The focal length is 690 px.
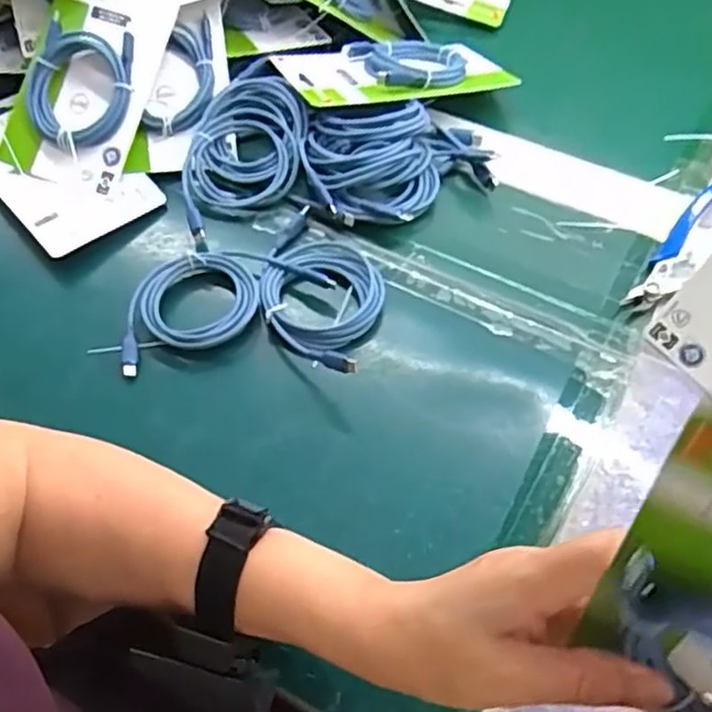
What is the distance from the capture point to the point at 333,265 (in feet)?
1.667

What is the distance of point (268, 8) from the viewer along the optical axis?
625mm

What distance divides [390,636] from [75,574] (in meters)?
0.163

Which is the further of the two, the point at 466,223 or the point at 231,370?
the point at 466,223

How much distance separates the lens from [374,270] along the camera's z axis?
498 mm

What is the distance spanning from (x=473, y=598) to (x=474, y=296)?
276mm

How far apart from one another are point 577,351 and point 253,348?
0.703ft

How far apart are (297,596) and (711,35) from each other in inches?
24.86

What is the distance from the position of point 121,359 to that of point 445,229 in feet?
0.840

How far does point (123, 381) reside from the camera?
0.453m

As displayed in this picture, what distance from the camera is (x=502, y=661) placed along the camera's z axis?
0.248m

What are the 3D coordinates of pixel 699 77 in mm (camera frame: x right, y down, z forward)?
(275, -218, 649)

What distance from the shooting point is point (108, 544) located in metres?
0.316

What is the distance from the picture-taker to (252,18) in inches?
24.51

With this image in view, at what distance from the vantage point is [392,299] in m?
0.502

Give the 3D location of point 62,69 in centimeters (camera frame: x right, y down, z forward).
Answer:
(-23.1, -21.3, 55.0)

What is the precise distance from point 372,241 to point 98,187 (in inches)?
8.45

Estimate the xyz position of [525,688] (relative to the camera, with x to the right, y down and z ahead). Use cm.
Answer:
(6.2, 12.6, 24.8)

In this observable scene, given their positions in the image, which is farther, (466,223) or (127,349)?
(466,223)

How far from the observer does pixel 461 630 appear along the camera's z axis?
0.832 ft
